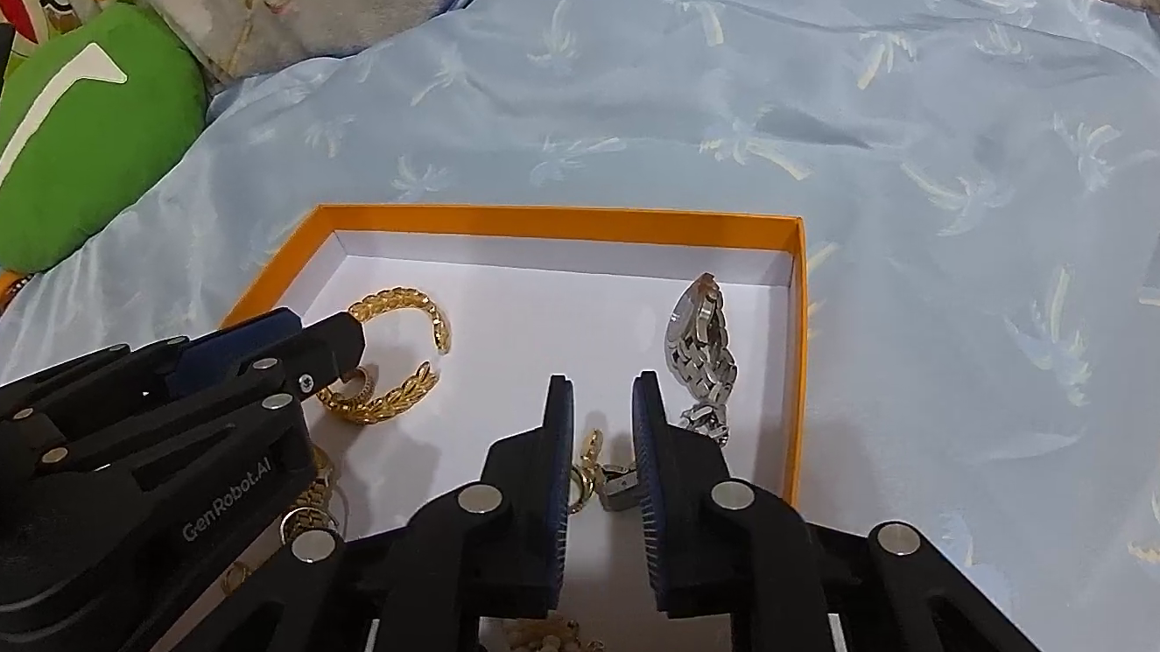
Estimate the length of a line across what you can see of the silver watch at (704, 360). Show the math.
True size ≈ 1.9 cm
Endpoints: (670, 367), (731, 355)
Size in the image = √((731 - 670)² + (367 - 355)²) = 62 px
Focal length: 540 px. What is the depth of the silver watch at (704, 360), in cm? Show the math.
Depth = focal length · true size / size in the image = 540 · 1.9 / 62 = 16.5 cm
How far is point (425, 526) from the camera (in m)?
0.069
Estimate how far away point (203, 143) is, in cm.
36.7
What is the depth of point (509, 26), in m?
0.323
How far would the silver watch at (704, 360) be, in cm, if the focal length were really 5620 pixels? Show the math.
Depth = focal length · true size / size in the image = 5620 · 1.9 / 62 = 172.2 cm
